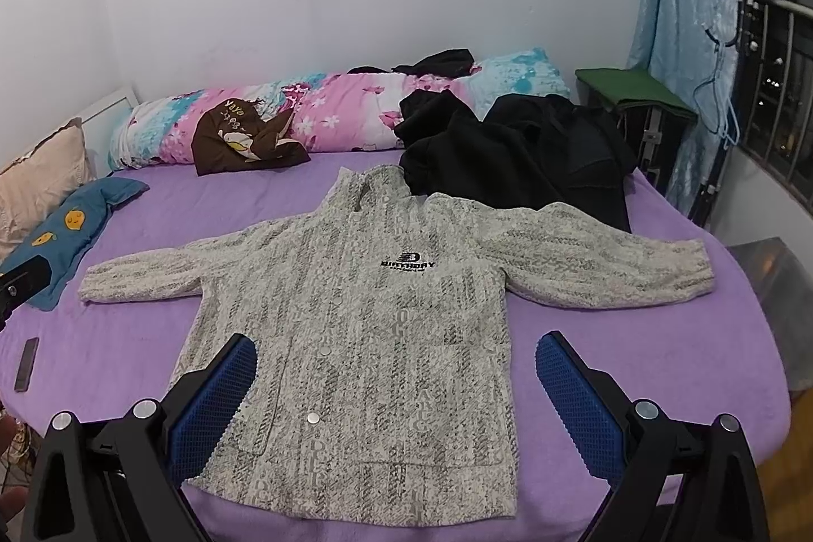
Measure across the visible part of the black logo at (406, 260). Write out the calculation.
Physical span ~ 8.9 cm
Edges: (385, 260), (433, 262)
Apparent span = sqrt((433 - 385)**2 + (262 - 260)**2) = 48 px
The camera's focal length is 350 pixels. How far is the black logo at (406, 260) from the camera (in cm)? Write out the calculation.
Distance = focal length * physical span / apparent span = 350 * 8.9 / 48 = 64.9 cm
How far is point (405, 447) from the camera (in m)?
0.379
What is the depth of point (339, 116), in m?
1.077
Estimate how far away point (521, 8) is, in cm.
113.2
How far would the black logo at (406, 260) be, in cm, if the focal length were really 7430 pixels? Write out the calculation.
Distance = focal length * physical span / apparent span = 7430 * 8.9 / 48 = 1377.6 cm
